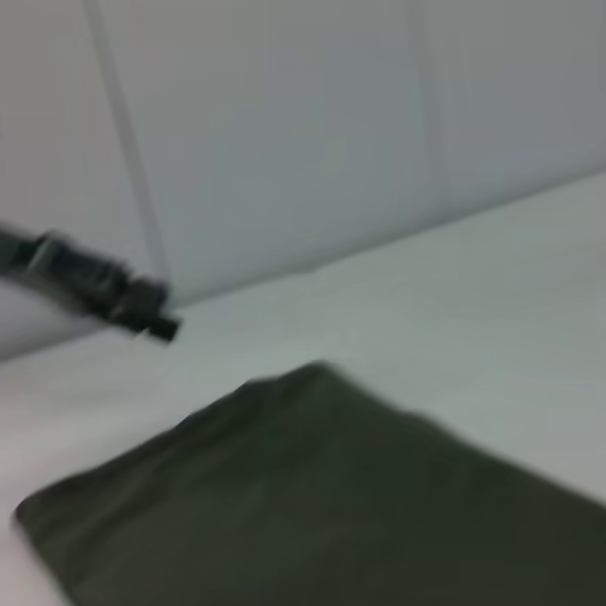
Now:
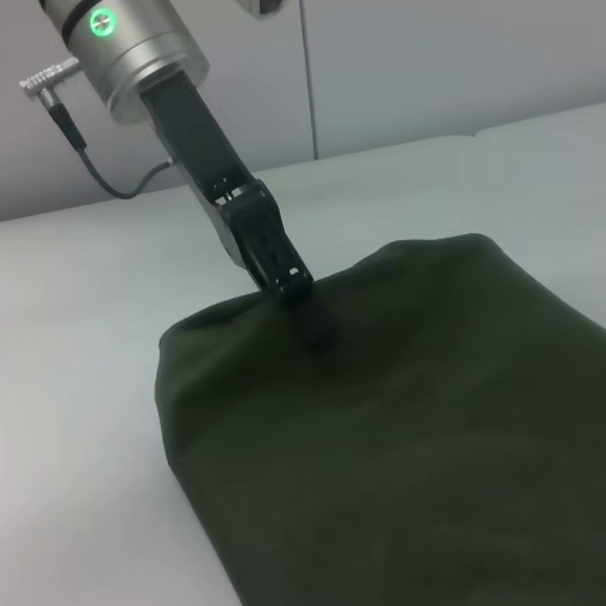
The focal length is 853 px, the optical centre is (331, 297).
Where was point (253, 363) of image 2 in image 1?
[130, 502]
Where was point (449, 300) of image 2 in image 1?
[303, 419]
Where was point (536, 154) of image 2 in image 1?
[369, 282]
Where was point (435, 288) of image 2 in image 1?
[290, 411]
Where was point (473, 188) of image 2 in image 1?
[318, 318]
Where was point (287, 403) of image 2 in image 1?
[165, 532]
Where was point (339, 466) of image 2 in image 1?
[217, 580]
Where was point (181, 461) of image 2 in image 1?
[70, 601]
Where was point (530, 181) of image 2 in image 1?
[366, 306]
